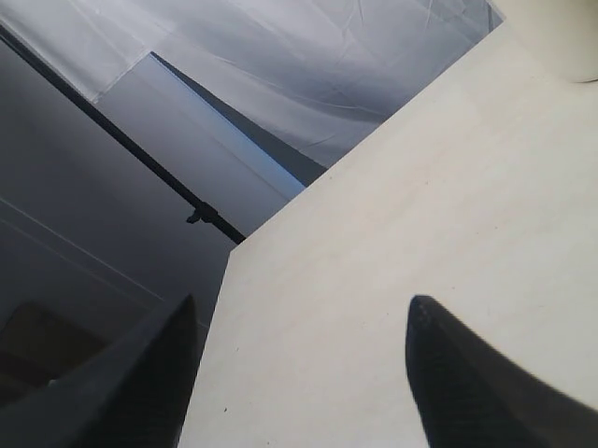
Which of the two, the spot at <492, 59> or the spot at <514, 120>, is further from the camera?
the spot at <492, 59>
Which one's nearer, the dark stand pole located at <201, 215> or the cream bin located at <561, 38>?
the cream bin
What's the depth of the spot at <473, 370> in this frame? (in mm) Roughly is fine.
81 millimetres
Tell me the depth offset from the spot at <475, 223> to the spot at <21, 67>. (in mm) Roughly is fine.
595 millimetres
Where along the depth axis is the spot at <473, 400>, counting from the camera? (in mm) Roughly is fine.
79 millimetres
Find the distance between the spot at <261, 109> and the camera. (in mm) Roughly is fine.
943 millimetres
